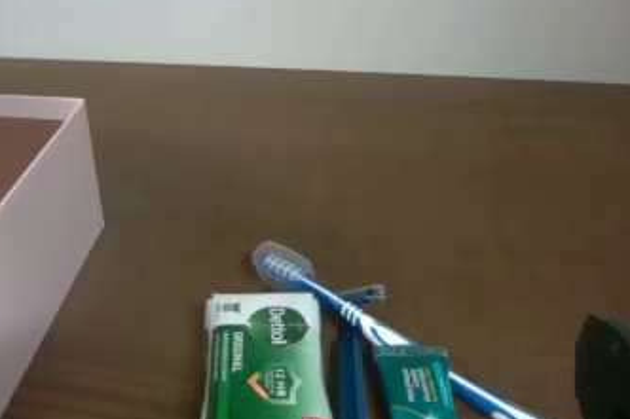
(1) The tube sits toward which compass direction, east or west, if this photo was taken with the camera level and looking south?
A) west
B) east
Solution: A) west
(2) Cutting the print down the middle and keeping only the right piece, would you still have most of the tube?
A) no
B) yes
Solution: B) yes
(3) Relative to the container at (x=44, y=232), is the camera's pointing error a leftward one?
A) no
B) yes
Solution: A) no
